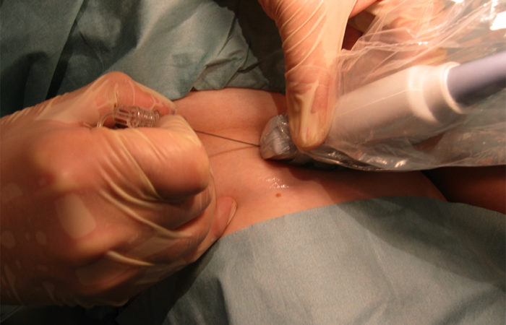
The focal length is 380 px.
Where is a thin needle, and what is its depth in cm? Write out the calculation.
Location: (227, 139)
Edges: (193, 130), (259, 146)
Apparent size = √((259 - 193)² + (146 - 130)²) = 68 px
True size ≈ 3.9 cm
Depth = focal length × true size / apparent size = 380 × 3.9 / 68 = 21.8 cm
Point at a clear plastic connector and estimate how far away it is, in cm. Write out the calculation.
Location: (131, 117)
Edges: (100, 119), (159, 117)
Apparent size = √((159 - 100)² + (119 - 117)²) = 59 px
True size ≈ 2.8 cm
Depth = focal length × true size / apparent size = 380 × 2.8 / 59 = 18.0 cm
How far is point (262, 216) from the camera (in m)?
0.19
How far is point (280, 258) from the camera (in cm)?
18.4
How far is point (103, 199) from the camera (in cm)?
14.3
